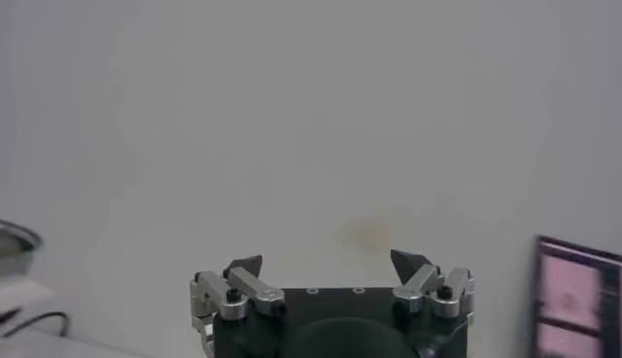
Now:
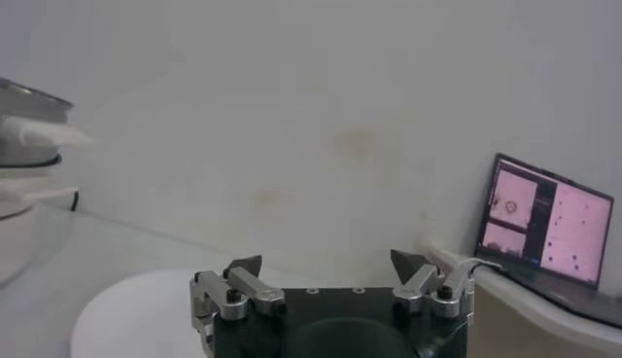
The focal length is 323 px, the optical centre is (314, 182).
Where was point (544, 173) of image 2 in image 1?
[602, 255]
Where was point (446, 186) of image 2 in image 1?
[480, 279]
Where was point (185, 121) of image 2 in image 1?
[182, 229]
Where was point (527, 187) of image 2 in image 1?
[583, 274]
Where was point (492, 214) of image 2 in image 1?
[543, 312]
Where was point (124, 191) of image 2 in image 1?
[118, 310]
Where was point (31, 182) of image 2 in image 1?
out of view
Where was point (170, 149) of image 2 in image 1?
[167, 260]
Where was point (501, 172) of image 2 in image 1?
[547, 258]
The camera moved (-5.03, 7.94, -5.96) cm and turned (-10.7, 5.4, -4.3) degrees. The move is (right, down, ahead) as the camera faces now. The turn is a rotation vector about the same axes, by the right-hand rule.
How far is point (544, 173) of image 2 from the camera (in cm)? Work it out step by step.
Same point in image 1: (602, 255)
Lens distortion: small
Corrected for the turn = (602, 255) rotated by (10.7, -5.4, 4.3) degrees = (541, 209)
Shift in y = 209 − 173 = 36 px
Pixels from centre = 209 − 182 = 27 px
Depth = (focal length × move down − pixels from centre × move ahead) ÷ shift = (323 × 7.94 − 27 × (-5.96)) ÷ 36 = (2564.62 − (-160.92)) ÷ 36 = 2725.54 ÷ 36 = 75.7 cm
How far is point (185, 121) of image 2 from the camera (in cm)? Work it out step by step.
Same point in image 1: (182, 229)
Lens distortion: small
Corrected for the turn = (182, 229) rotated by (10.7, -5.4, 4.3) degrees = (145, 158)
Shift in x = 145 − 185 = -40 px
Pixels from centre = 145 − 314 = -169 px
Depth = (focal length × move right − pixels from centre × move ahead) ÷ shift = (323 × (-5.03) − (-169) × (-5.96)) ÷ (-40) = (-1624.69 − 1007.24) ÷ (-40) = -2631.93 ÷ (-40) = 65.8 cm
